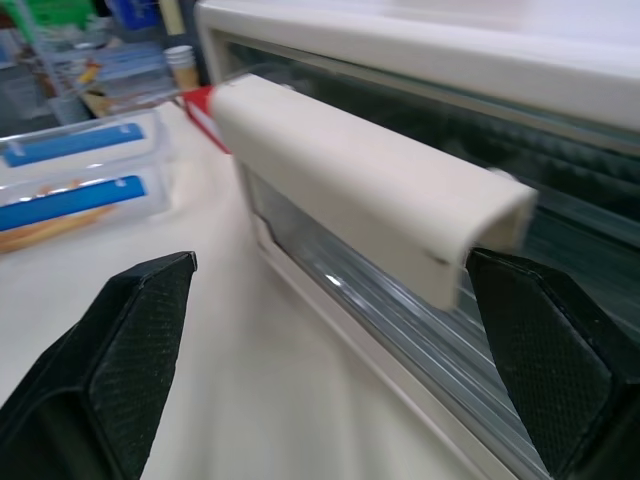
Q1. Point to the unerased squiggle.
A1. not found

Q2. dist the surface at (463, 39) to the surface at (491, 195)?
A2. 38 millimeters

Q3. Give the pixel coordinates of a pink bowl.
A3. no pink bowl in this image

Q4. Tell me if the surface at (524, 76) is nearer to the camera than 37 millimeters. Return a boolean.
A4. false

Q5. Range to the white bar handle at (370, 184)?
A5. 99 millimeters

